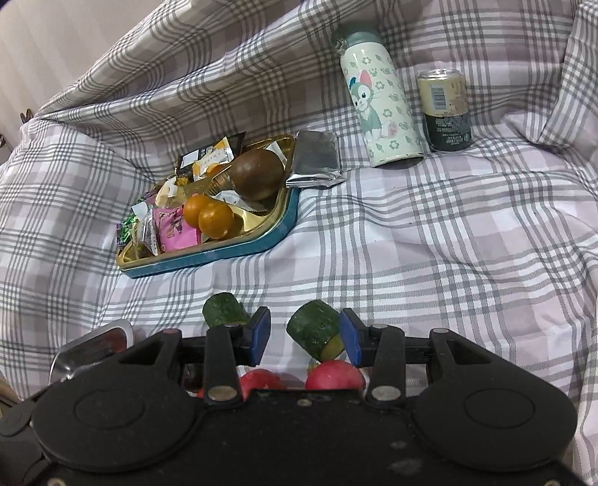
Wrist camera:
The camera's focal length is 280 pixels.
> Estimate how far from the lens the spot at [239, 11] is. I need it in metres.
0.266 metres.
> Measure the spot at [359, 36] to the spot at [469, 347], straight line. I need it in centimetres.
33.6 centimetres.
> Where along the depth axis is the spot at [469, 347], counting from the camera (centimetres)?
7.3 centimetres.
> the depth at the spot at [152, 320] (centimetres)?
28.9 centimetres.
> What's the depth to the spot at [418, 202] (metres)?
0.245 metres.
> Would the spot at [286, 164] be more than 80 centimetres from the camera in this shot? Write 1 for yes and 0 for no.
0
